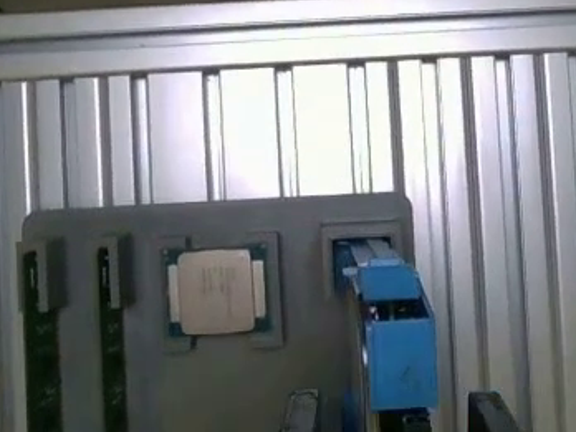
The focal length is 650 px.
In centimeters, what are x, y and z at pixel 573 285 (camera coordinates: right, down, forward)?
(15.2, 3.7, 33.9)

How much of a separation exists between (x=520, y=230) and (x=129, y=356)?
21.6cm

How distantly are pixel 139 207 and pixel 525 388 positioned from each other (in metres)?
0.225

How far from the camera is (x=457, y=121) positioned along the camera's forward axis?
1.122ft

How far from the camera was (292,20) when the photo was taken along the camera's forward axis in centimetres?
34.7

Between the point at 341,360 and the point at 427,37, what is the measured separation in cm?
17.7

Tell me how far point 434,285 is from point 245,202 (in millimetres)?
109

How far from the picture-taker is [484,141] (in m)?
0.341

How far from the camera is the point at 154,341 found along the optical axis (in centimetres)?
35.3

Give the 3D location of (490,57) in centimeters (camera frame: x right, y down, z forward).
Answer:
(11.0, -8.6, 34.0)

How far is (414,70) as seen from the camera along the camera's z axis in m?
0.343

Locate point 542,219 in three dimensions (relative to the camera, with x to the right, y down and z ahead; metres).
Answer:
(0.136, 0.002, 0.339)

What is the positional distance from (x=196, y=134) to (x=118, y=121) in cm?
4.3

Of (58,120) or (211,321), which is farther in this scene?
(58,120)

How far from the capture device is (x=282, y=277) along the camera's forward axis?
34.6 centimetres

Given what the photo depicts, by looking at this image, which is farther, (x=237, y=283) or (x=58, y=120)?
(x=58, y=120)

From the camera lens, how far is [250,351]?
34.8 centimetres

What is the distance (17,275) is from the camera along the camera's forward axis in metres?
0.364

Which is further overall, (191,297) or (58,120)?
(58,120)

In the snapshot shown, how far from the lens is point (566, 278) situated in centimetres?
33.9

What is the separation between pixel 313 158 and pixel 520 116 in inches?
4.48
